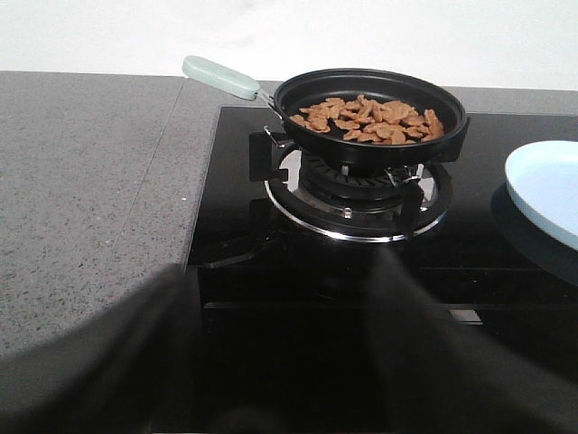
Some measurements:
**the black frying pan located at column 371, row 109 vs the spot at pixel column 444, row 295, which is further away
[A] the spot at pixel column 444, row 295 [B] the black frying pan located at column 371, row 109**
[B]

